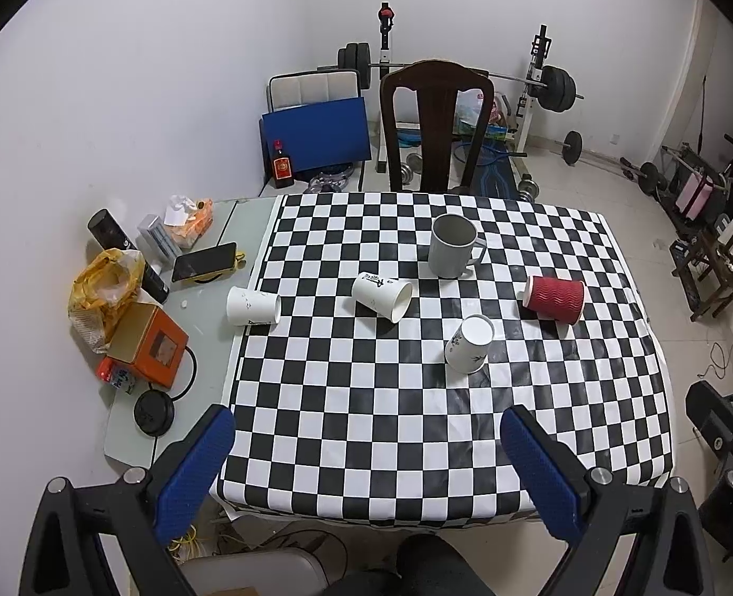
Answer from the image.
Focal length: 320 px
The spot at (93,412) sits 434 millimetres from the camera.
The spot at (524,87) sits 1768 millimetres from the camera.
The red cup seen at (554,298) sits 502 millimetres from the camera.
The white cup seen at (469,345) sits 445 millimetres from the camera.
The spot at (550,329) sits 537 millimetres from the camera.
